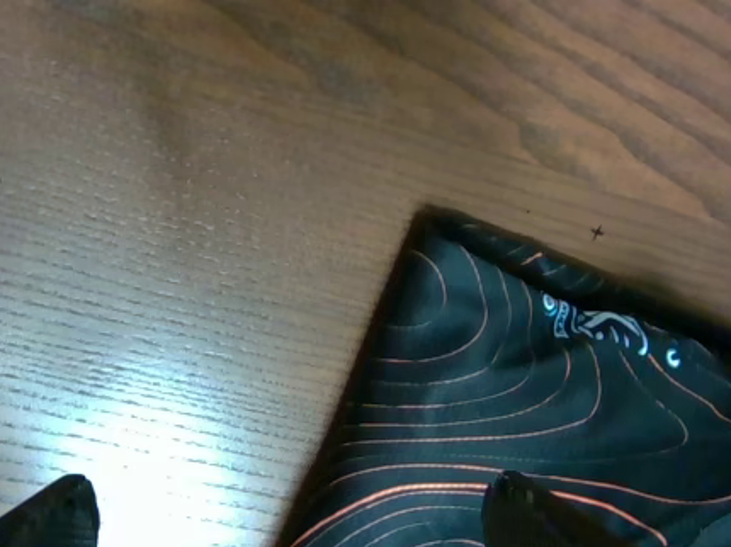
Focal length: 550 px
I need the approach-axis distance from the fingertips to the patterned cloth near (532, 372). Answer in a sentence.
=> Moving straight along its axis, the tool tip reaches the level of the patterned cloth near (532, 372) after 0.122 metres.
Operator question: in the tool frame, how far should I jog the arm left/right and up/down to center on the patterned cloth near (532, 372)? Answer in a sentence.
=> The alignment correction needed for the patterned cloth near (532, 372) in the gripper's own frame is 0.100 metres right and 0.053 metres down.
